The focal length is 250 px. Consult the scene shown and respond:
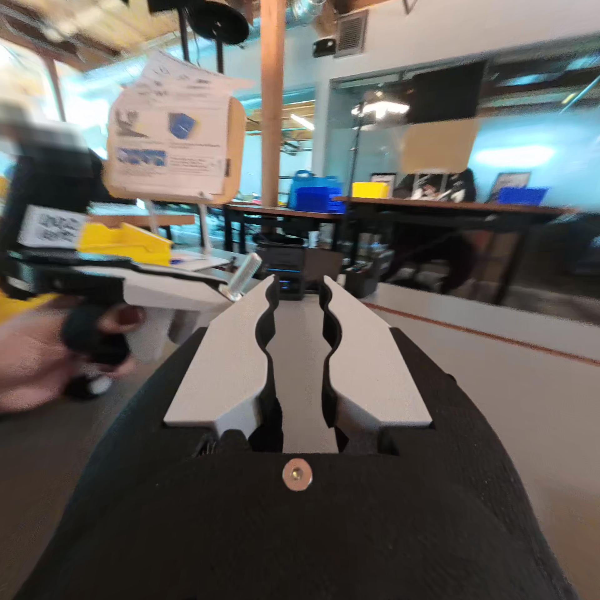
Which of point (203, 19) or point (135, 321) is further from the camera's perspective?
point (203, 19)

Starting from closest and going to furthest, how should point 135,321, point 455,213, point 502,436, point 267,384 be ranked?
1. point 267,384
2. point 135,321
3. point 502,436
4. point 455,213

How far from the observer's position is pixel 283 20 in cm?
243.3

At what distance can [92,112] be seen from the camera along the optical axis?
192.02 inches

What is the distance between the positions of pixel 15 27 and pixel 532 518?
7363 mm

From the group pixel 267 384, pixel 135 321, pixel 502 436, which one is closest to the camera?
pixel 267 384

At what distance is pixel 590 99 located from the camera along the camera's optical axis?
248.1 centimetres

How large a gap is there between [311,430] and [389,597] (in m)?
0.17

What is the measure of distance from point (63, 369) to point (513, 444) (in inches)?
13.61

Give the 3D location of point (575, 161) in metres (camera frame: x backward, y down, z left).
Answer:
(-2.613, -1.442, -2.859)

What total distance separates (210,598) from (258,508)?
12 millimetres

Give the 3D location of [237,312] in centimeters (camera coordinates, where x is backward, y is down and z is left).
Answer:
(-10.3, 0.5, 2.5)

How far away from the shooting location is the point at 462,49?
8.983ft

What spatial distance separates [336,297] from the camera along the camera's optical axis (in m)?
0.11

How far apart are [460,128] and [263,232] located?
6.795 ft

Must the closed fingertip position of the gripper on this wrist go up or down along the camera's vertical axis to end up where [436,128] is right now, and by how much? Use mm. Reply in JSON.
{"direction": "up", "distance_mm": 871}

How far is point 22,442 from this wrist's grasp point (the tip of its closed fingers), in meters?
0.22

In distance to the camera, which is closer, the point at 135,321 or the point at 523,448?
the point at 135,321

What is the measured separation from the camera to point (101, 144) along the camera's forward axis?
4353mm

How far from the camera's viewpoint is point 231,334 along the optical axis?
92mm

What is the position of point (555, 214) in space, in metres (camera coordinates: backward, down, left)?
(-1.221, -0.416, -1.239)

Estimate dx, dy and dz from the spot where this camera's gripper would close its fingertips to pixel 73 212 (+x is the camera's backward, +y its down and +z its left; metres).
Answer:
(-0.043, -0.055, 0.176)

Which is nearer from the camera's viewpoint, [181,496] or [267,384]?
[181,496]

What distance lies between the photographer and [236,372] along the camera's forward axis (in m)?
0.08

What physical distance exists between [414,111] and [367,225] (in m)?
0.77

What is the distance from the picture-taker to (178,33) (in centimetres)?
358.1

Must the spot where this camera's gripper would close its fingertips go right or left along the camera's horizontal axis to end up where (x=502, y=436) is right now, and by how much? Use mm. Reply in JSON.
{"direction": "right", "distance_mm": 164}
